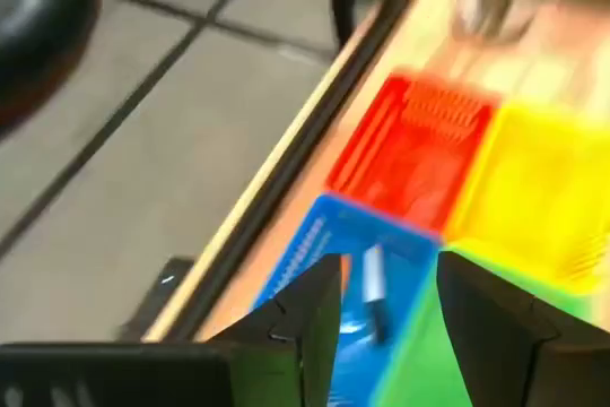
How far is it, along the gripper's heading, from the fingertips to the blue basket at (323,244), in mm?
222 millimeters
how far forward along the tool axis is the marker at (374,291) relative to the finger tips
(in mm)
186 millimeters
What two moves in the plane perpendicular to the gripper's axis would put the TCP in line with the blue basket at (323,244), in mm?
45 millimeters to the left, 99 millimeters down
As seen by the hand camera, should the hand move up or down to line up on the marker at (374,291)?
Down
